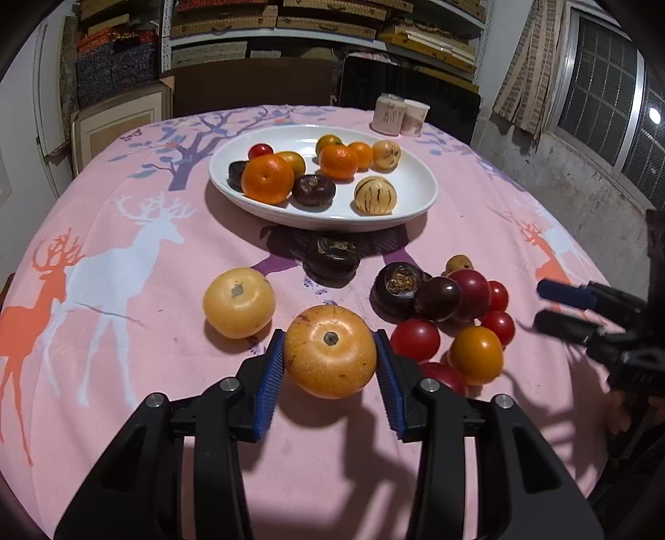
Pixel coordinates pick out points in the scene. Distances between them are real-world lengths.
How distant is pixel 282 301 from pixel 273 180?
10.5 centimetres

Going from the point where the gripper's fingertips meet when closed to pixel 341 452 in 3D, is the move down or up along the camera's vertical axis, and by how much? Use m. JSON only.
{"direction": "down", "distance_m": 0.058}

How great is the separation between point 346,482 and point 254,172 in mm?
231

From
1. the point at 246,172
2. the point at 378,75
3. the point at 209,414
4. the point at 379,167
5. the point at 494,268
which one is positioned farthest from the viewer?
the point at 378,75

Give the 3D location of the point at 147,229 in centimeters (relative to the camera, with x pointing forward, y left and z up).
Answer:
(19.2, 16.8, 4.1)

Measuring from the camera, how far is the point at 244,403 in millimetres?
71

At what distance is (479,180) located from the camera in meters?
0.380

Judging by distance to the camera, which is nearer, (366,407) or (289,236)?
(366,407)

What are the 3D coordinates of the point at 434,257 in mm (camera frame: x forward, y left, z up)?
(225, -98, 15)

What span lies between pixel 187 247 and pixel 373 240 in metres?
0.162

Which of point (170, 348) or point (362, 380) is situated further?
point (170, 348)

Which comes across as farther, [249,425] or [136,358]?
[136,358]

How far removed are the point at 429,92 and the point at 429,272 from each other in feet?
4.940

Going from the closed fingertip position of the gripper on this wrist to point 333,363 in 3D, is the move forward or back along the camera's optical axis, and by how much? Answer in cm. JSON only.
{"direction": "back", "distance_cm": 3.2}

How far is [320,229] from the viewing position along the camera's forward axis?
0.639 feet

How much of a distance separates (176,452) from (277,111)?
2.030 ft

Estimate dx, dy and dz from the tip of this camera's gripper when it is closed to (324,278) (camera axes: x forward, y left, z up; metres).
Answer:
(0.059, 0.003, 0.031)

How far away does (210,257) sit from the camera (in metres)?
0.187

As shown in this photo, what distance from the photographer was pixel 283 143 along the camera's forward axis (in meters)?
0.328

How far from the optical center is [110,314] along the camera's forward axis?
133mm

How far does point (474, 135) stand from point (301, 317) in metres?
1.999

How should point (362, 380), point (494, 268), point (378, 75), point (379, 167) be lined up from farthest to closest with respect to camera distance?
point (378, 75) > point (379, 167) > point (494, 268) > point (362, 380)

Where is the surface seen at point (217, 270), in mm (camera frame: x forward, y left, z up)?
(180, 83, 2)

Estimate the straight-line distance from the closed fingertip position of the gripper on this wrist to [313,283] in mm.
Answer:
63

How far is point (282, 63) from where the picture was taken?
946 millimetres

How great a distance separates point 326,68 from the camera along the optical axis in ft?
3.338

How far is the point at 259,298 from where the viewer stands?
136 millimetres
